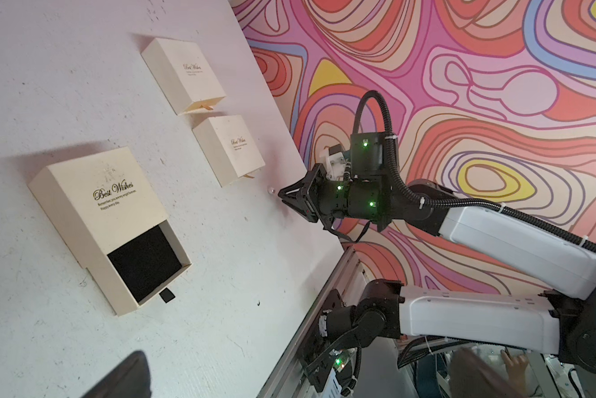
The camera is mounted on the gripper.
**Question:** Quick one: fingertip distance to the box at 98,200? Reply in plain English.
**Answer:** The box at 98,200 sits 0.239 metres from the gripper's fingertips.

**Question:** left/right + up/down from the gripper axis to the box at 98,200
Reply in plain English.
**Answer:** The alignment correction needed for the box at 98,200 in the gripper's own frame is 0.168 metres to the left and 0.029 metres down.

